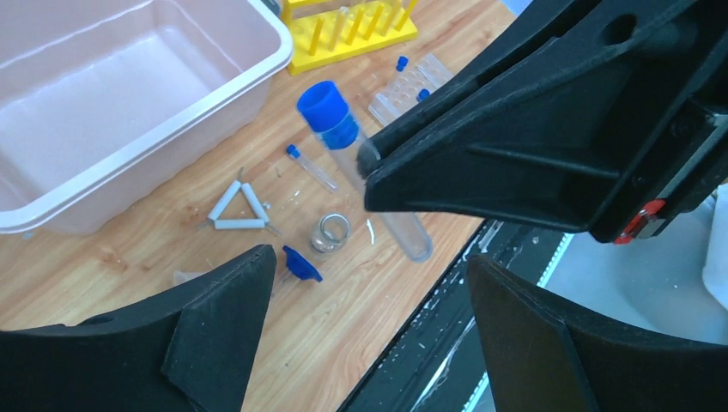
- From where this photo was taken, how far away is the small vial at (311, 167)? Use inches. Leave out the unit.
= 19.1
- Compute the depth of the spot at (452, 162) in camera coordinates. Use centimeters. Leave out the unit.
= 11.4
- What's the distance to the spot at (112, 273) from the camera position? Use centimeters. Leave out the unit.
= 37.9
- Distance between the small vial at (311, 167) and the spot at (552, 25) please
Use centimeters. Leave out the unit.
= 40.1
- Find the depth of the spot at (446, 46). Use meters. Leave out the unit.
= 0.635
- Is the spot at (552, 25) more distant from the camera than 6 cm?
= yes
